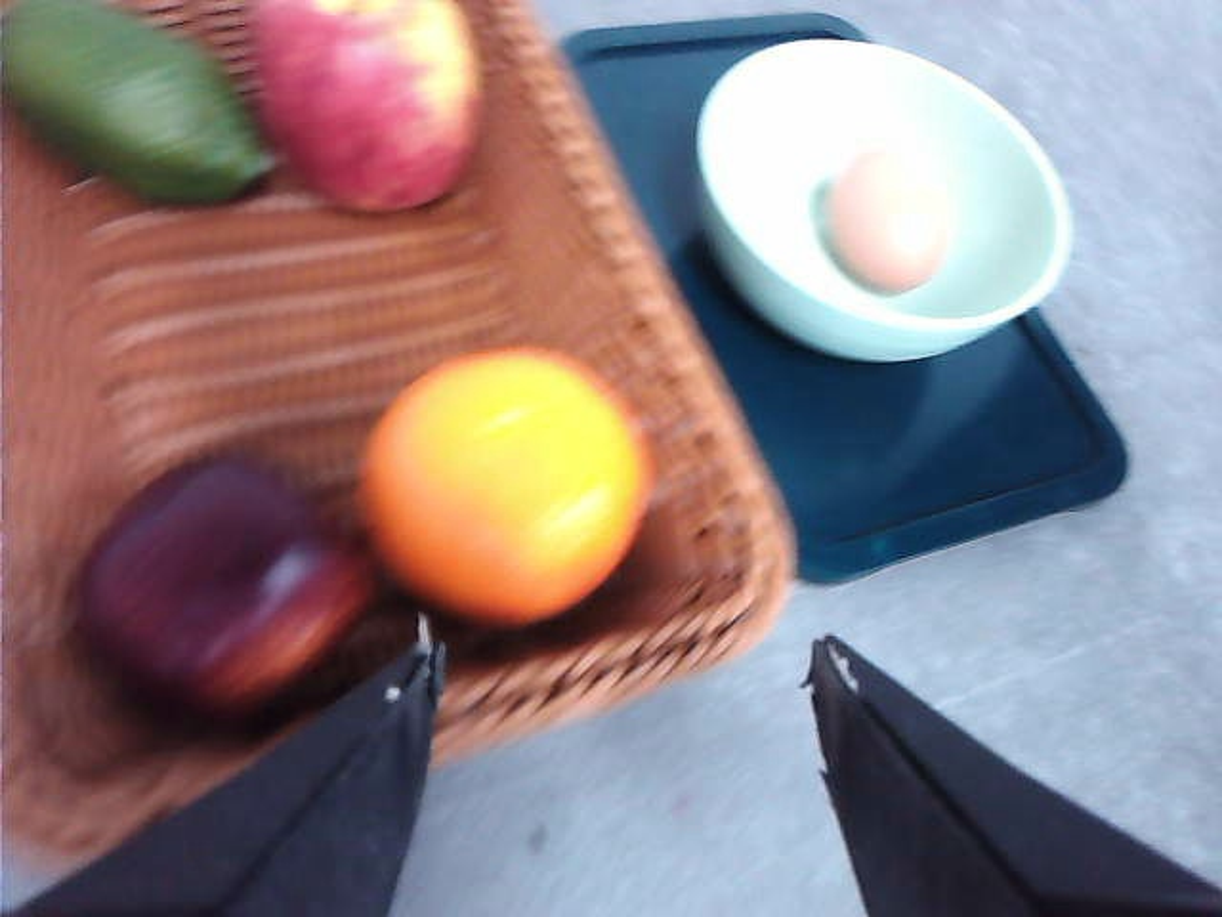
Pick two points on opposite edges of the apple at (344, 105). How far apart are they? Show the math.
Physical size ~ 6.9 cm
Endpoints: (260, 105), (478, 105)
Size in the image = 478 - 260 = 218 px
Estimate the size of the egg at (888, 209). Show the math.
Physical size ~ 6.0 cm
Endpoints: (880, 290), (895, 153)
Size in the image = sqrt((895 - 880)**2 + (290 - 153)**2) = 138 px
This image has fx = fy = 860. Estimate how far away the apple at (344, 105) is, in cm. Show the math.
Depth = focal length * physical size / size in the image = 860 * 6.9 / 218 = 27.2 cm
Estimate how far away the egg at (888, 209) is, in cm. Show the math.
Depth = focal length * physical size / size in the image = 860 * 6.0 / 138 = 37.4 cm
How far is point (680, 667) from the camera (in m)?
0.214
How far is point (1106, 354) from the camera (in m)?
0.386
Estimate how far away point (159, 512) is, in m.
0.200
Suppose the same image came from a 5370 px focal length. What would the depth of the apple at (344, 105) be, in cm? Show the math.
Depth = focal length * physical size / size in the image = 5370 * 6.9 / 218 = 170.0 cm
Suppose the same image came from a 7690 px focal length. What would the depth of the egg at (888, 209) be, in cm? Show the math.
Depth = focal length * physical size / size in the image = 7690 * 6.0 / 138 = 334.3 cm
